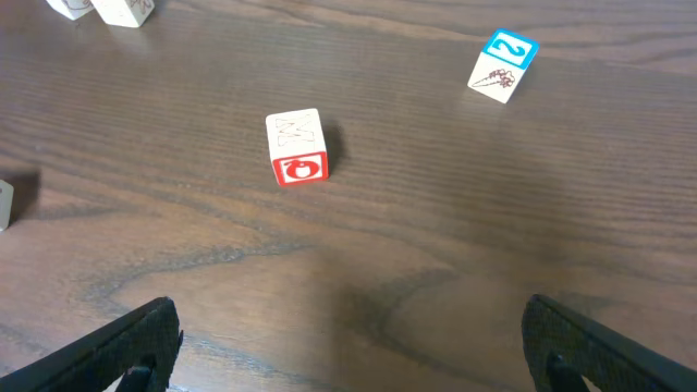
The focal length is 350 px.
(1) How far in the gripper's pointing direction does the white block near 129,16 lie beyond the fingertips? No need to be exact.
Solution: 23 centimetres
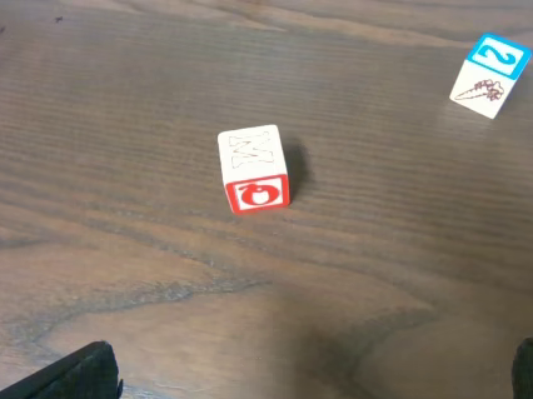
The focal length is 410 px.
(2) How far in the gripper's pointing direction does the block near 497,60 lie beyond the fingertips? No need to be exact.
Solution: 17 centimetres
